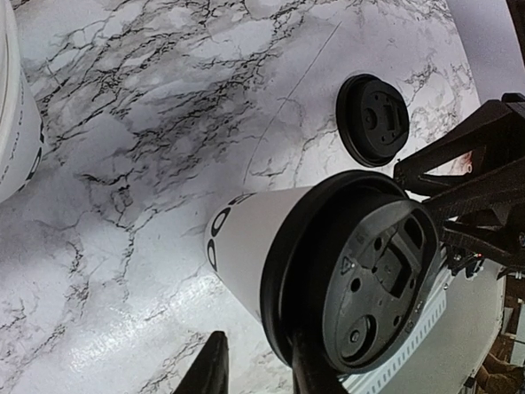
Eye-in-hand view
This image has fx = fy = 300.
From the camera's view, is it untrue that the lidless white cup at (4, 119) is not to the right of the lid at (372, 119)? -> no
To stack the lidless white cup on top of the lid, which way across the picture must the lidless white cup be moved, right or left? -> right
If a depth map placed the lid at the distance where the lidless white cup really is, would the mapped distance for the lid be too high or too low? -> too low
